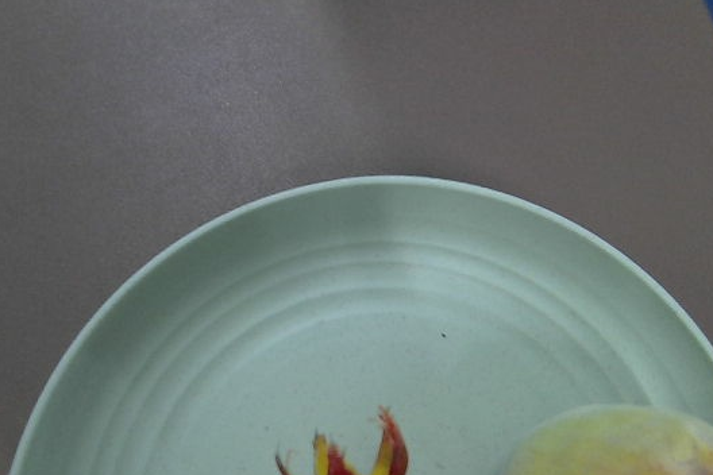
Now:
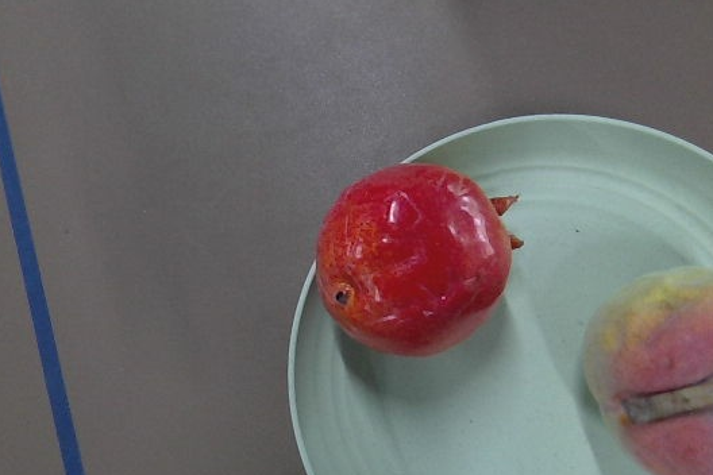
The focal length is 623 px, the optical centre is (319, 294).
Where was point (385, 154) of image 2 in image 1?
[235, 207]
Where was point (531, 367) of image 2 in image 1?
out of view
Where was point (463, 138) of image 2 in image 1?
[343, 196]
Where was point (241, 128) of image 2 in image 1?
[22, 160]
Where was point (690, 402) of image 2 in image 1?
out of view
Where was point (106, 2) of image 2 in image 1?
out of view
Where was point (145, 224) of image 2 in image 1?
out of view
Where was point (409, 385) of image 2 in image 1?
out of view
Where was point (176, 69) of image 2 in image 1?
out of view
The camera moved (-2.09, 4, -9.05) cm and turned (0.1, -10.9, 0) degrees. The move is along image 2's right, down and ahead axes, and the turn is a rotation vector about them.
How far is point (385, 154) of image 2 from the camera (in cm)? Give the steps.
In image 1: (235, 207)
Lens distortion: small
Without the rotation = (235, 207) rotated by (-0.1, 10.9, 0) degrees = (354, 209)
Parallax in y = 209 - 154 = 55 px
Pixels from centre = 209 - 294 = -85 px
Depth = (focal length × move down - pixels from centre × move ahead) / parallax = (623 × 4 - (-85) × (-9.05)) / 55 = (2492 - 769.25) / 55 = 1722.75 / 55 = 31.3 cm
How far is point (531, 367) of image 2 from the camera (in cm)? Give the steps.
In image 1: out of view, so can't triangulate
Estimated depth ≈ 28.3 cm
